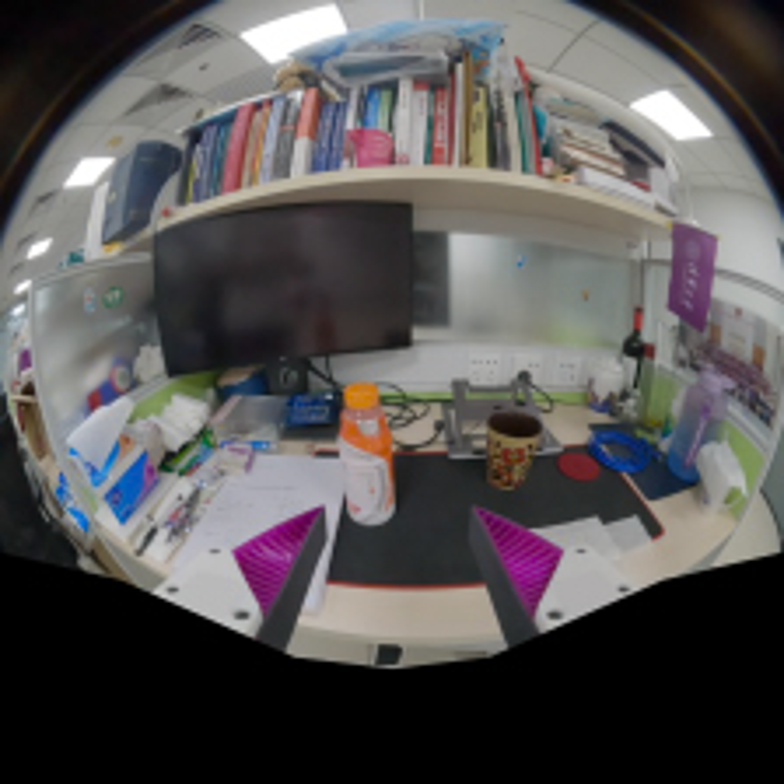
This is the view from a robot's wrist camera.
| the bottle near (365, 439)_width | 57 millimeters |
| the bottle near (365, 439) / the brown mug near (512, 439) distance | 204 millimeters |
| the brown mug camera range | 397 millimeters |
